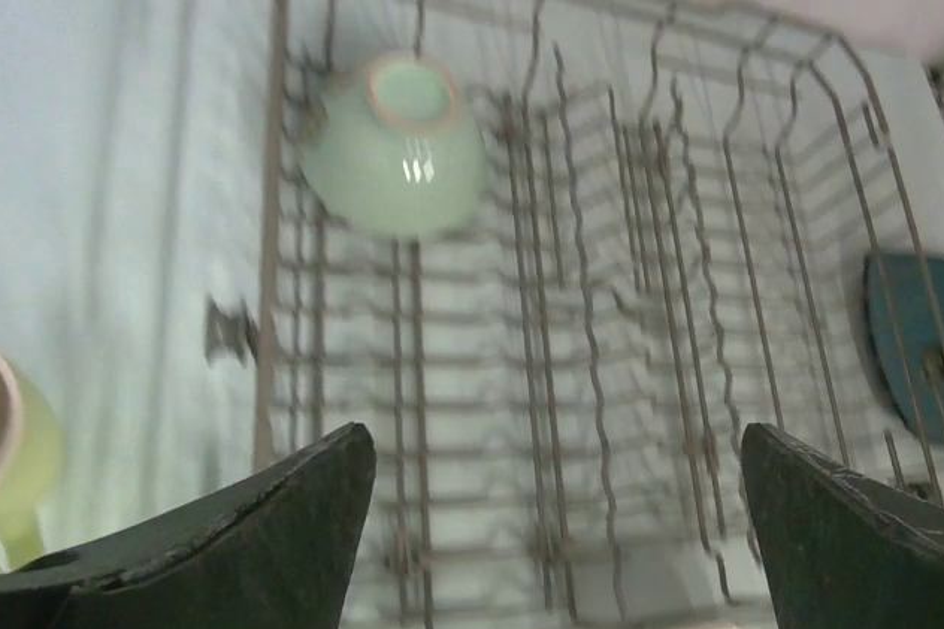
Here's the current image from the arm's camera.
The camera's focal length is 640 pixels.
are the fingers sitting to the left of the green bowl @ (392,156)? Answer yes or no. no
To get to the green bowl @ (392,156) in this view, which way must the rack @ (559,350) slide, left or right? left
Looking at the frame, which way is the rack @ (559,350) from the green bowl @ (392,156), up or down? down
